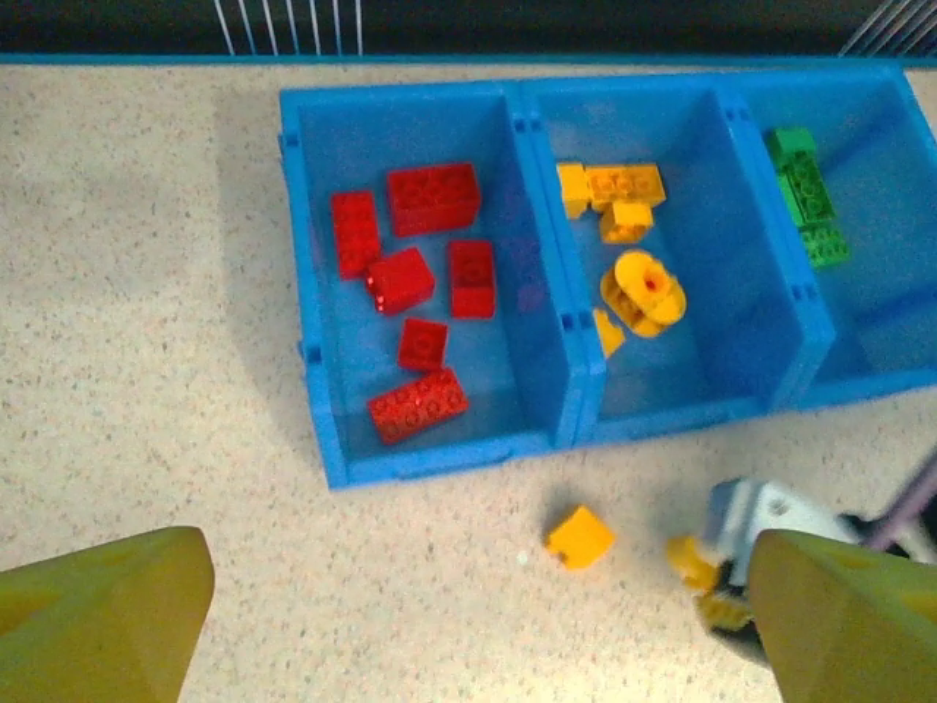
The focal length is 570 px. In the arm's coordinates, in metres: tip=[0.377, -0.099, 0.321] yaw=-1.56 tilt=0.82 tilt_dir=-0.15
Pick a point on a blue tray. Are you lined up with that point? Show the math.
Blue tray: pixel (439, 457)
Spot straight below the gripper: (397, 552)
Gap right in the image ≈ 0.021 m
Gap up in the image ≈ 0.056 m
Image right, in the arm's axes = (cos(yaw), sin(yaw)) = (cos(-1.56), sin(-1.56)) = (0.011, -1.000)
Image up, in the arm's axes = (-sin(yaw), cos(yaw)) = (1.000, 0.011)
Move = gap right × image right + gap up × image up = 0.021 × (0.011, -1.000) + 0.056 × (1.000, 0.011) = (0.056, -0.020) m
Goal = tip + move = (0.377, -0.099) + (0.056, -0.020) = (0.433, -0.119) m
Length of the move = √(0.056² + (-0.020)²) = 0.059 m
Lined up (within 0.02 m)? 0.059 ≥ 0.02, so no
